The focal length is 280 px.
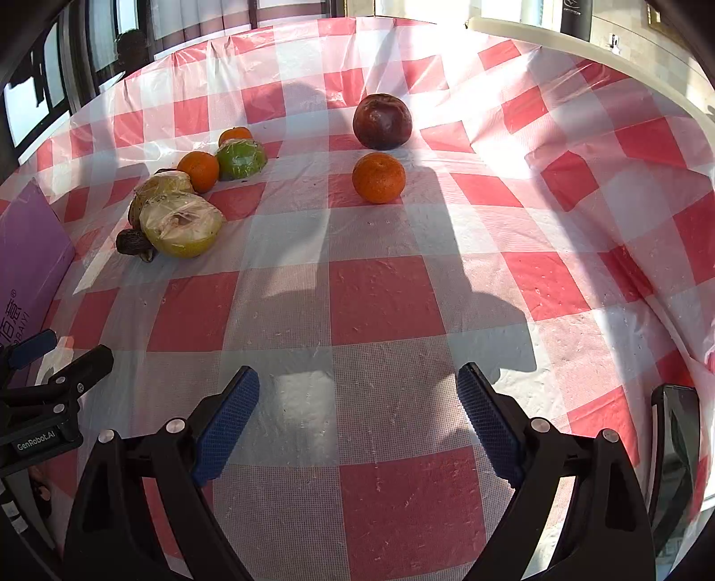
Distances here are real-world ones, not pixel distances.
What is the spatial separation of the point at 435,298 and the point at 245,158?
218 mm

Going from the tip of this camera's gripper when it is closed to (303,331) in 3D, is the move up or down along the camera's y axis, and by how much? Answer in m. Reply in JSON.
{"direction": "up", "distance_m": 0.020}

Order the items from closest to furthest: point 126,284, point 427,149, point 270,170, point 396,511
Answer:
point 396,511, point 126,284, point 270,170, point 427,149

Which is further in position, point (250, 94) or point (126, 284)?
point (250, 94)

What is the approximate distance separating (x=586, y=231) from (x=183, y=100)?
1.632 ft

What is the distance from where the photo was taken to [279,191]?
0.704 feet

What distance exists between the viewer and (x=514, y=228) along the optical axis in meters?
0.18

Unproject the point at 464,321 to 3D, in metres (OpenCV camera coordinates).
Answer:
(0.055, 0.013, 0.136)

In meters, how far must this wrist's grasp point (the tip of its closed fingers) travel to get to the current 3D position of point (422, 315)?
0.04

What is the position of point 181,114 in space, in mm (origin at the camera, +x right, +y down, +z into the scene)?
(-246, -252, 257)

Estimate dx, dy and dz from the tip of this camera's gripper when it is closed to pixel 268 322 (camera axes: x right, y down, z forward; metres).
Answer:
(-0.048, -0.024, 0.008)

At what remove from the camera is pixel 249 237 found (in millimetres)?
179

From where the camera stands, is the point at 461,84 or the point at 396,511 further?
the point at 461,84

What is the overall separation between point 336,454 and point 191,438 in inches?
2.31

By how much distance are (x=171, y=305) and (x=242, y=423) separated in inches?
3.94

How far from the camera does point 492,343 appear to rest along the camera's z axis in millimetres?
128

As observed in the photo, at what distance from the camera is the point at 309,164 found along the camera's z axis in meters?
0.24

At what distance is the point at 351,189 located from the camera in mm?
212

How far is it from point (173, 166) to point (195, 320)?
297mm

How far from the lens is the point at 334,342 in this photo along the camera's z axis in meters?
0.13

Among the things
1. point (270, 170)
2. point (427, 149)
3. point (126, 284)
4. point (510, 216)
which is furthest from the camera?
point (427, 149)

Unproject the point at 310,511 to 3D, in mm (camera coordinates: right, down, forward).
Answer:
(-19, 84, 83)

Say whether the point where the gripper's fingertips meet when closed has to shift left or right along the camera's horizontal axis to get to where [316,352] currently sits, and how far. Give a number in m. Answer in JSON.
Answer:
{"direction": "left", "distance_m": 0.021}

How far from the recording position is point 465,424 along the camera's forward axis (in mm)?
104

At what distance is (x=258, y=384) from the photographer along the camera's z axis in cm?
11.4

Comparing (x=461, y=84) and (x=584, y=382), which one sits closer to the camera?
(x=584, y=382)

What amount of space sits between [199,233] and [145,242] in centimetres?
5.4
